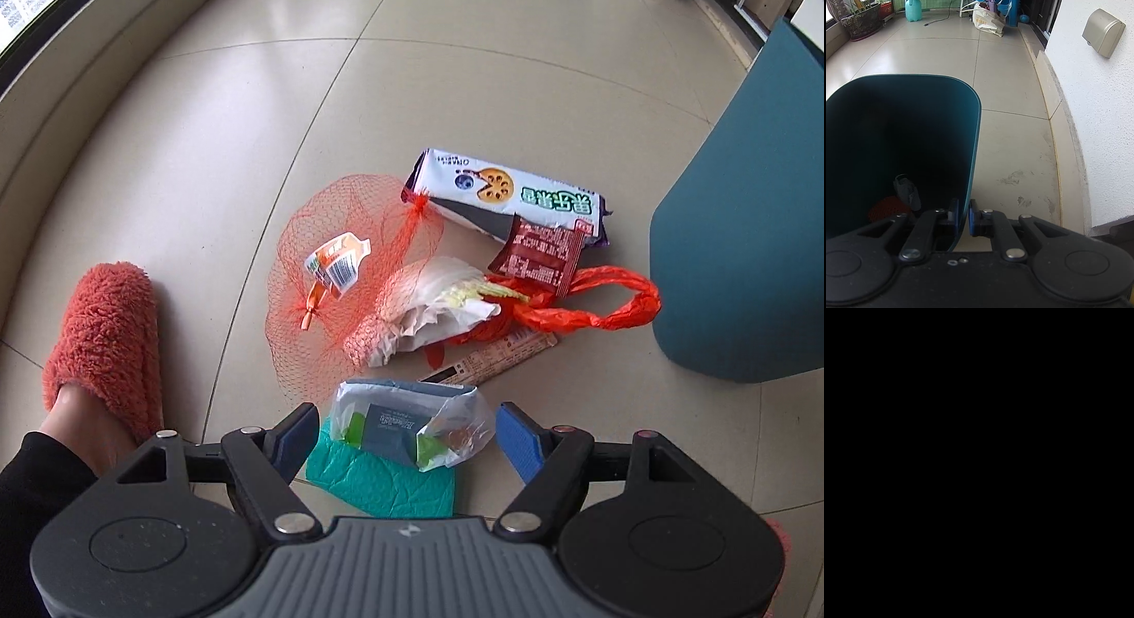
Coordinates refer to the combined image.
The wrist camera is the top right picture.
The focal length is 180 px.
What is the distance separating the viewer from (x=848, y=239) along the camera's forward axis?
0.051 m

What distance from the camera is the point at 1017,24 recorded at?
1.089 metres

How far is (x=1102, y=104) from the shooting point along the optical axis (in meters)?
0.323

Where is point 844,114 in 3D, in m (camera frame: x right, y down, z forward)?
(-0.184, -0.057, 0.184)

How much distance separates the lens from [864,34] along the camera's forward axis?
2.824 feet

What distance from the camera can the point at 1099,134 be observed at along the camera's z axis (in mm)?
334

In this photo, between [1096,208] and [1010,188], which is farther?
[1010,188]

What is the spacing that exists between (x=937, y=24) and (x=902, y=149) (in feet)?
3.810

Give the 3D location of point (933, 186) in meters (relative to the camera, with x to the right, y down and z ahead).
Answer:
(-0.101, 0.072, 0.371)

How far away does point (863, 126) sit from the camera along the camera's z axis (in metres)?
0.222

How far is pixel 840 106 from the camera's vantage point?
17.4cm

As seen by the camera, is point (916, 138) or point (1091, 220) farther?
point (1091, 220)

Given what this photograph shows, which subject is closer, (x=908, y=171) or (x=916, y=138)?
(x=916, y=138)

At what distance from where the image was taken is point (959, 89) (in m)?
0.189

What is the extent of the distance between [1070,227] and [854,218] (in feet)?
1.492

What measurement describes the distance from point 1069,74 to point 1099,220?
43.6 centimetres

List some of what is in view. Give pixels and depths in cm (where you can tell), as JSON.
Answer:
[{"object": "grey scrap", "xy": [908, 189], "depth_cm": 35.0}, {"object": "teal bin", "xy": [975, 133]}]

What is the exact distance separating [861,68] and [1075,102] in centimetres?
95.5
